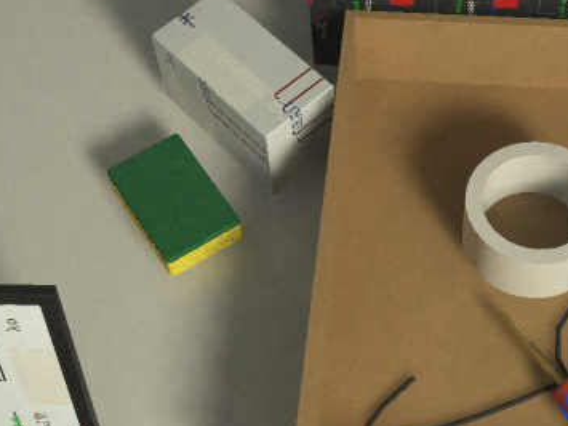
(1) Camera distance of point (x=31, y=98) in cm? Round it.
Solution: 103 centimeters
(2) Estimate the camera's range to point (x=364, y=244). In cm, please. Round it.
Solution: 93 centimeters
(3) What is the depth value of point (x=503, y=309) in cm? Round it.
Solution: 89 centimeters
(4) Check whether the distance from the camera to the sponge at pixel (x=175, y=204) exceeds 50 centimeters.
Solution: yes
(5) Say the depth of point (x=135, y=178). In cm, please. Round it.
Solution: 95 centimeters
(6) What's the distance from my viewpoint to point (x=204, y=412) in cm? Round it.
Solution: 87 centimeters
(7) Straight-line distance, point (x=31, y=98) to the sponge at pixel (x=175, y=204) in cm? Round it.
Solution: 17 centimeters
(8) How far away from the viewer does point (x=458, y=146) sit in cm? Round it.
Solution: 97 centimeters
